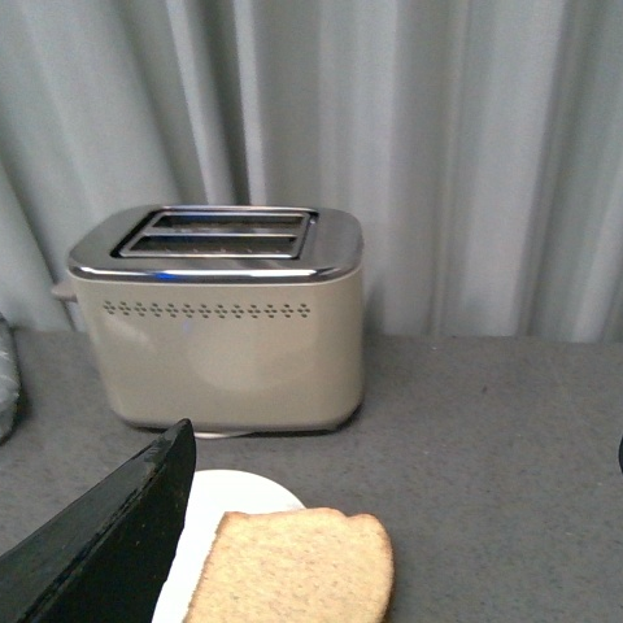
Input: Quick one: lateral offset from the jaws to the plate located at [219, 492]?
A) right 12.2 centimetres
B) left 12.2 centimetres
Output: B
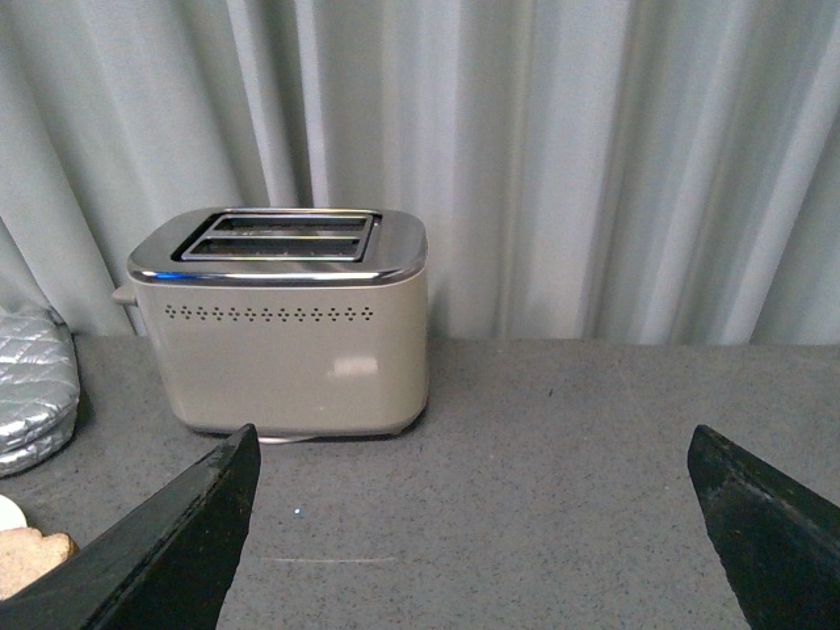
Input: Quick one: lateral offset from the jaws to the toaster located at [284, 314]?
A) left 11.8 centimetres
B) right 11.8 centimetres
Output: A
